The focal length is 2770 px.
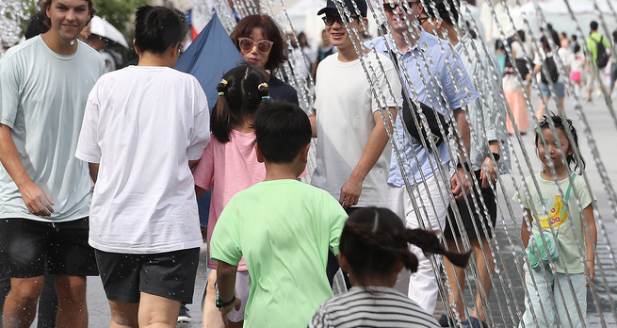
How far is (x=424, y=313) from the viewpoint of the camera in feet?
22.9

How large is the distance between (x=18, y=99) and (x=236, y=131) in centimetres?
86

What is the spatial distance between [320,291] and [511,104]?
959 inches

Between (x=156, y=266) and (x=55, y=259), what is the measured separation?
3.99 feet

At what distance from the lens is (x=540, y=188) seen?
38.9ft

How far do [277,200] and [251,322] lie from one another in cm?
37

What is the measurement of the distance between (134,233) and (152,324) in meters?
0.33

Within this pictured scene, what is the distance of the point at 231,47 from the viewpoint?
12850 mm

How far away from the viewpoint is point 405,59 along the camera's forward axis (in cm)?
1275

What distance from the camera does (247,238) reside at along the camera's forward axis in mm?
8278

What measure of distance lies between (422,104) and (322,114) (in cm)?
54

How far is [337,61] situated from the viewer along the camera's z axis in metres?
12.2

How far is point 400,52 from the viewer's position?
42.1ft

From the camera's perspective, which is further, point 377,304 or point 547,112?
point 547,112

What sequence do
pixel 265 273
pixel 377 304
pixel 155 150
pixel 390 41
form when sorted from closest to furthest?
pixel 377 304 < pixel 265 273 < pixel 155 150 < pixel 390 41

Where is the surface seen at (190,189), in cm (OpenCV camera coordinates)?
(-43, 9, 1006)

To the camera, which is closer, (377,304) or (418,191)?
(377,304)

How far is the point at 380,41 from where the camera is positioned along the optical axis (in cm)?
1279

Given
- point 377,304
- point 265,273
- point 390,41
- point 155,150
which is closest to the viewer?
point 377,304

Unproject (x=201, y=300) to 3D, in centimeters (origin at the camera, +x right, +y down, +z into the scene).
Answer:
(-62, 79, 1618)

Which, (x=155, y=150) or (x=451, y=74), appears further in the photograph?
(x=451, y=74)

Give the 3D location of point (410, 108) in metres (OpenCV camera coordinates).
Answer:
(0.44, -0.24, 12.05)

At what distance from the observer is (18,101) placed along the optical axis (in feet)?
35.3
